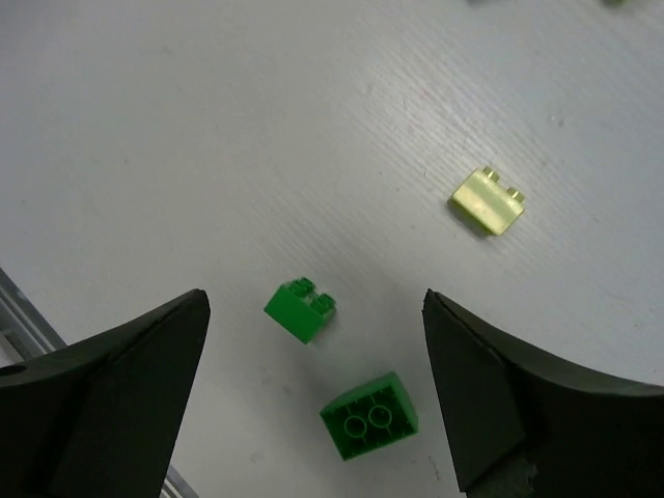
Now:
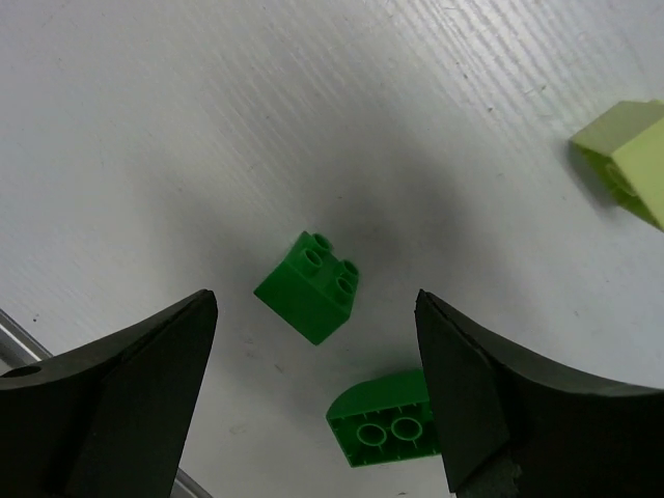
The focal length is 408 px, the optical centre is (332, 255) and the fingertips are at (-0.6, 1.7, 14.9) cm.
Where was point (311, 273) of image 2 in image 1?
[300, 294]
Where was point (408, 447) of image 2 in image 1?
[384, 435]
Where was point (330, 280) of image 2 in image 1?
[313, 299]
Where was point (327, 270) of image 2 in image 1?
[311, 297]
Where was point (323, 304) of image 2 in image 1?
[308, 312]
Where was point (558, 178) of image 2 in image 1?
[448, 224]
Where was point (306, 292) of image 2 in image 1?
[296, 304]
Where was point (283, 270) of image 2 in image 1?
[281, 292]
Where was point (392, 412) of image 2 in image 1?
[368, 402]
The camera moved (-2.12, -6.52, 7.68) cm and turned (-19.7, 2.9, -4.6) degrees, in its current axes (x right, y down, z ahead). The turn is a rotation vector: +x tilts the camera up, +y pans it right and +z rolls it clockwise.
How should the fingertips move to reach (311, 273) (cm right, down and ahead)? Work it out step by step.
Same point in image 1: (300, 294)
Lens distortion: small
Corrected for the turn = (300, 294) rotated by (19.7, -2.9, 4.6) degrees = (280, 148)
Parallax in y = 148 − 273 = -125 px
Pixels from centre = 148 − 255 = -107 px
Depth = (focal length × move down − pixels from centre × move ahead) / parallax = (408 × (-6.52) − (-107) × 7.68) / (-125) = (-2660.16 − (-821.76)) / (-125) = -1838.4 / (-125) = 14.7 cm
Right of the camera = (x − centre x) × depth / focal length = (311 − 332) × 14.7 / 408 = -0.8 cm
Down from the camera = (y − centre y) × depth / focal length = (273 − 255) × 14.7 / 408 = 0.6 cm
Offset = (right, down, depth) − fingertips = (-0.8, 0.6, 14.7) − (-0.6, 1.7, 14.9) = (-0.2, -1.1, -0.2) cm
Between the fingers? maybe
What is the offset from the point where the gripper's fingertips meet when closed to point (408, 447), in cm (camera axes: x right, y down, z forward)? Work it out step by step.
Same point in image 1: (384, 435)
Lens distortion: small
Corrected for the turn = (384, 435) rotated by (19.7, -2.9, 4.6) degrees = (352, 286)
Parallax in y = 286 − 447 = -161 px
Pixels from centre = 286 − 255 = 31 px
Depth = (focal length × move down − pixels from centre × move ahead) / parallax = (408 × (-6.52) − 31 × 7.68) / (-161) = (-2660.16 − 238.08) / (-161) = -2898.24 / (-161) = 18.0 cm
Right of the camera = (x − centre x) × depth / focal length = (408 − 332) × 18.0 / 408 = 3.4 cm
Down from the camera = (y − centre y) × depth / focal length = (447 − 255) × 18.0 / 408 = 8.5 cm
Offset = (right, down, depth) − fingertips = (3.4, 8.5, 18.0) − (-0.6, 1.7, 14.9) = (4.0, 6.8, 3.1) cm
Between the fingers? no
